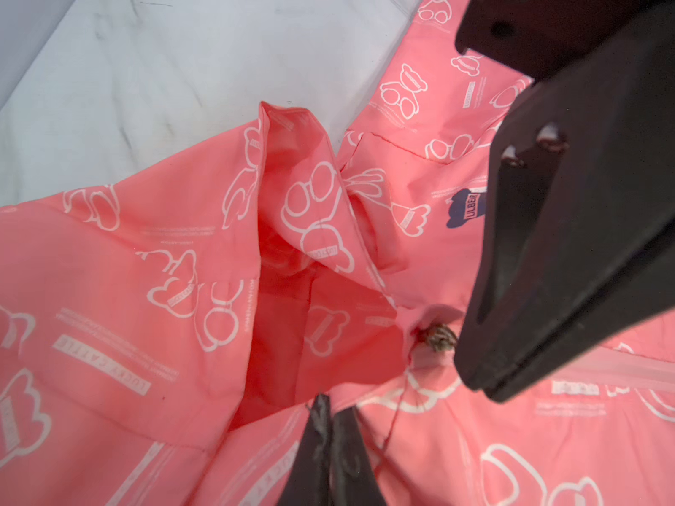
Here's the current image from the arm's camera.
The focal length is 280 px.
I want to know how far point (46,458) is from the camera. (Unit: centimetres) 12.8 centimetres
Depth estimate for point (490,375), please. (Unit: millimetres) 74 millimetres
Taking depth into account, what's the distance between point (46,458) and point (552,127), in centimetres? 22.5 centimetres
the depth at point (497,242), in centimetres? 8.5 centimetres
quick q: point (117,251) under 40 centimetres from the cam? yes
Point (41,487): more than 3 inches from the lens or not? yes
